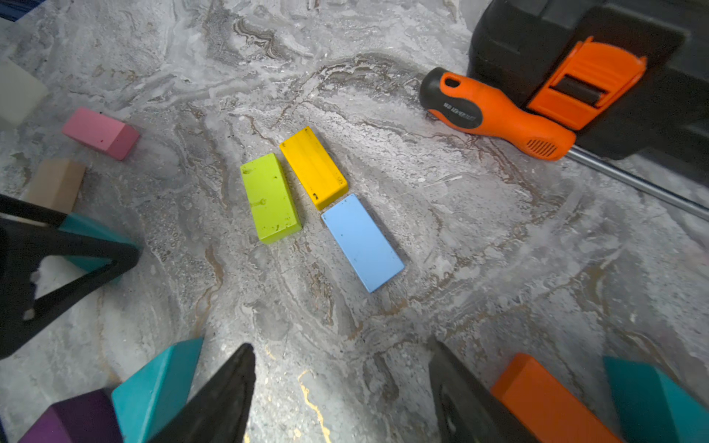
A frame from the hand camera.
1. The gripper needs to line up with the yellow-green block @ (x=270, y=196); what side-to-side move does that take, in mm?
left: 55 mm
2. In the wrist view, how should the gripper be shifted to sit in line with the orange-handled screwdriver, in mm?
right: 106 mm / up: 70 mm
3. In the left-right direction, how far is the orange block @ (x=545, y=403) from the fingers, in mm?
right: 107 mm
4. how far is the yellow block @ (x=312, y=169) off the gripper centerline, left or right, in mm?
left: 25 mm
5. Does the light blue block @ (x=362, y=241) lie closer than 200 mm to the tips of the claw? Write 1 for yes and 0 for no.
1
6. Would moving the gripper 40 mm in its pointing direction leave it still before the orange block @ (x=545, y=403)? Write 1 for yes and 0 for no.
0
